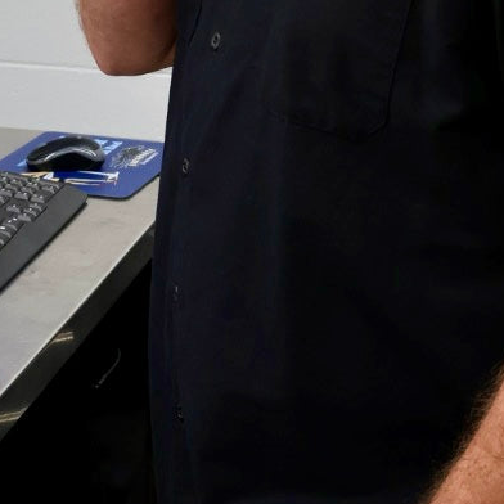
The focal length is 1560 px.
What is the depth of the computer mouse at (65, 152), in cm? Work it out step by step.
Edge pixels: (25, 159), (104, 151)
True span ≈ 10.6 cm
Span in the image = √((104 - 25)² + (159 - 151)²) = 79 px
Distance from the camera = focal length · true span / span in the image = 1560 · 10.6 / 79 = 209.3 cm
